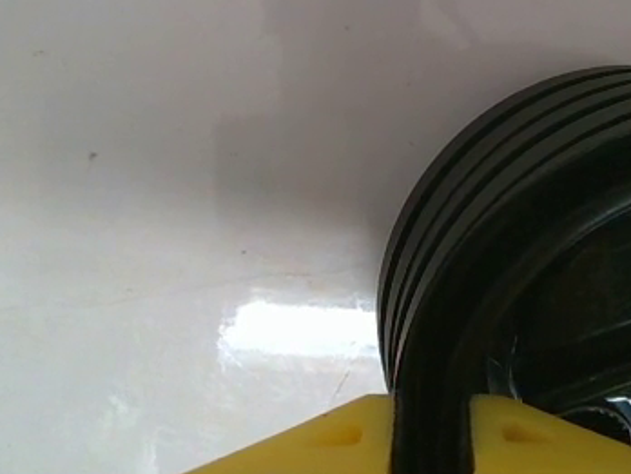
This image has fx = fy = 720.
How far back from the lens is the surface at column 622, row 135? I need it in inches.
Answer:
Somewhere near 2.9 inches.
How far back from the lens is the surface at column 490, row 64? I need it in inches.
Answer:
Somewhere near 5.2 inches.
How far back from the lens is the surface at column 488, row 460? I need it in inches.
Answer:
Somewhere near 2.9 inches.
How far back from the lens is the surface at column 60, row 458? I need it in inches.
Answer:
Somewhere near 6.3 inches.
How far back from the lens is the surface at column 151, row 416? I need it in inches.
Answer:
Somewhere near 6.2 inches.
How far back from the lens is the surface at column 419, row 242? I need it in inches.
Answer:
Somewhere near 4.4 inches.
